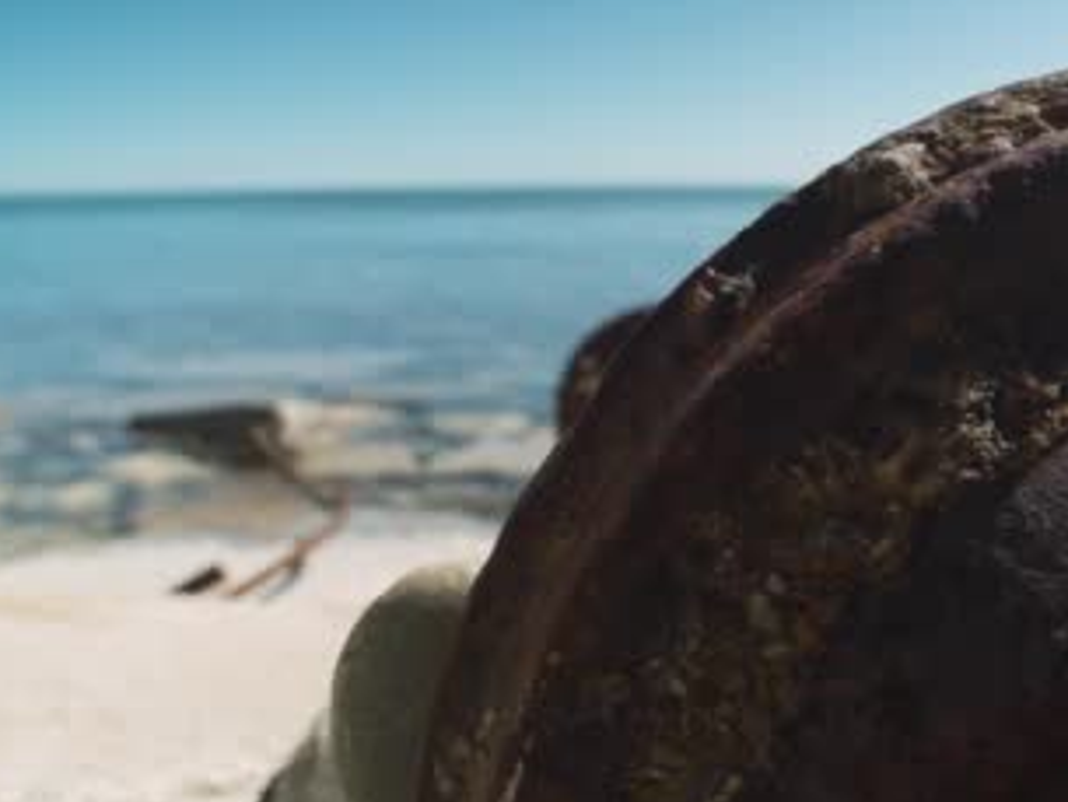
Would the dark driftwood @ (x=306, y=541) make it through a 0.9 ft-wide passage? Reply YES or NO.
YES

